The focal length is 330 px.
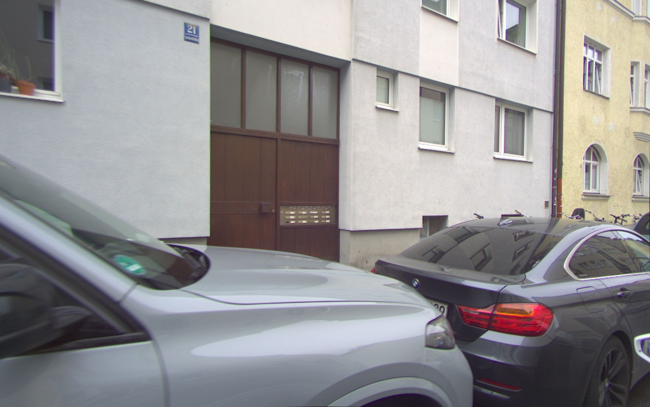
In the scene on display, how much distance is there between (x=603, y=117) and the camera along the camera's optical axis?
37.9 feet

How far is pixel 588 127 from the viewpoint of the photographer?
11.0 metres

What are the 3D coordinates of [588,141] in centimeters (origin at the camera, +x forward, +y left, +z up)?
(1124, -881, 207)

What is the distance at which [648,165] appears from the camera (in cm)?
1365

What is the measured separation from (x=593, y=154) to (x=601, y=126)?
0.92 m

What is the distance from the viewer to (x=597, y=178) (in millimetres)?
11704

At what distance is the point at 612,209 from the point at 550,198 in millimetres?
4745

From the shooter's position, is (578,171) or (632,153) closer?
(578,171)

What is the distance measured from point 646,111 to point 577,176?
5.45 m

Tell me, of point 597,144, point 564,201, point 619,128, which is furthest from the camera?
point 619,128

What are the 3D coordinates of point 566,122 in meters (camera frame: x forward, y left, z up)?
(10.32, -7.41, 2.46)

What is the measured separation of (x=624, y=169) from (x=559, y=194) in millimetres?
4814

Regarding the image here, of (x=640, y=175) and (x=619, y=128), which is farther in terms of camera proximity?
(x=640, y=175)

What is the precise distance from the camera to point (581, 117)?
10733mm

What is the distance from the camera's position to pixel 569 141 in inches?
409

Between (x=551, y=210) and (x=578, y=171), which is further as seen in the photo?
(x=578, y=171)

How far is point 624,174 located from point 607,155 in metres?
1.52

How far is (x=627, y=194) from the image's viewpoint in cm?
1262

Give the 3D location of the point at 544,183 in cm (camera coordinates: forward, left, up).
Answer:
(956, -624, 62)

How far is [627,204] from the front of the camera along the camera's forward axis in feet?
41.6

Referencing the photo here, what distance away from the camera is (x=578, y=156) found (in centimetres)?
1075

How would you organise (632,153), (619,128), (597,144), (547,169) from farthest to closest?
(632,153) → (619,128) → (597,144) → (547,169)

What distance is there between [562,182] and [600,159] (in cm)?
285
